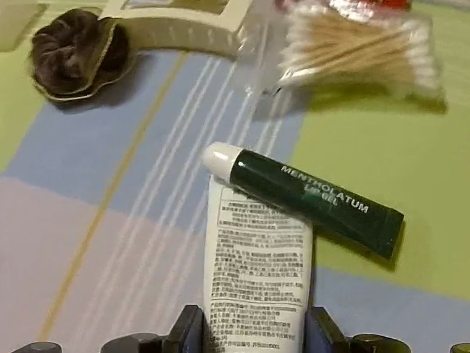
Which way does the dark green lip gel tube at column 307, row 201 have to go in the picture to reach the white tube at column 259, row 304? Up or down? down
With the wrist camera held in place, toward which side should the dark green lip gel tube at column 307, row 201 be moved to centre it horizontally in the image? left
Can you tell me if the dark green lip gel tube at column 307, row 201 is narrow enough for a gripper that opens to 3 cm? yes
